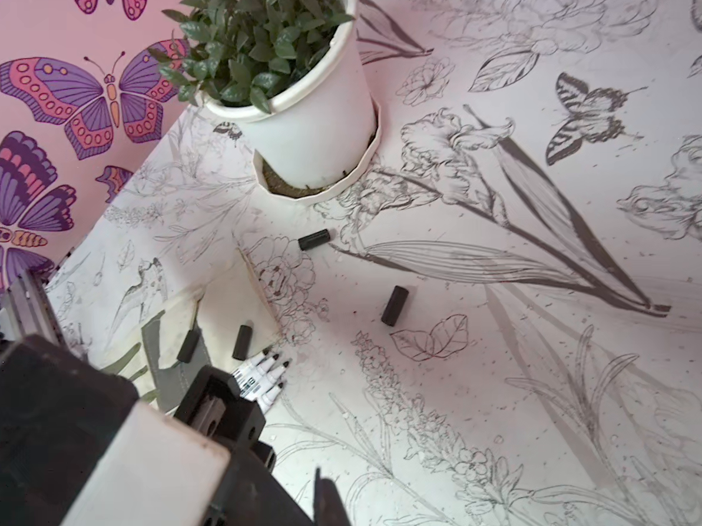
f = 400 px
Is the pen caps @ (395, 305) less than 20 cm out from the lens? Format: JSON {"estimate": false}
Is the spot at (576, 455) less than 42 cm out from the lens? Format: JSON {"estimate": true}
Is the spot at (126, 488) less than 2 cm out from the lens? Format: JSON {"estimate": false}
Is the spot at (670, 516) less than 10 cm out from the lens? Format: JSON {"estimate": false}
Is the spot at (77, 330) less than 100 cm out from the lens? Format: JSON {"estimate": true}
